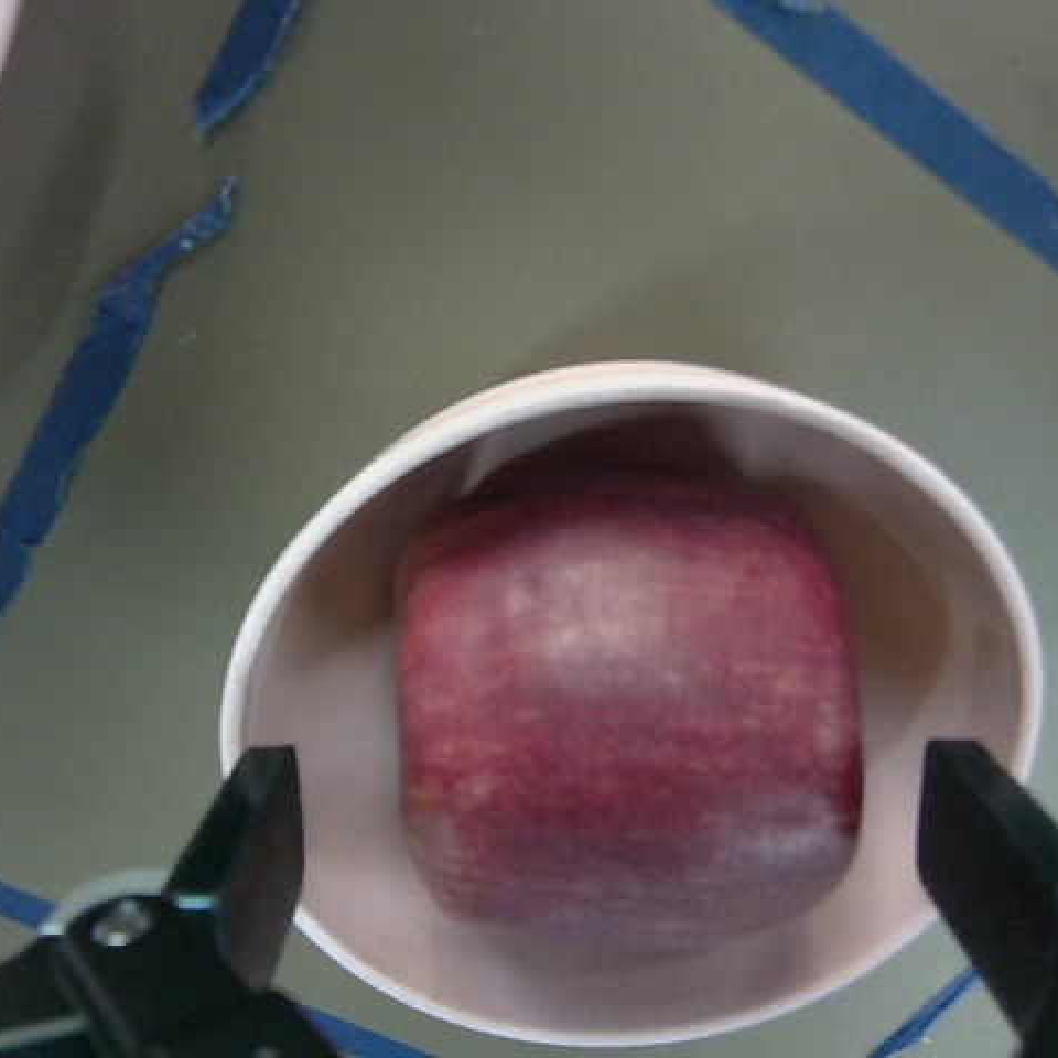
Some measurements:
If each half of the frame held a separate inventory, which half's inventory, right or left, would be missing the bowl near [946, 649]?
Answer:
left
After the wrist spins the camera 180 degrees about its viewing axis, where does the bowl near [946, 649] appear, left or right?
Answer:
left
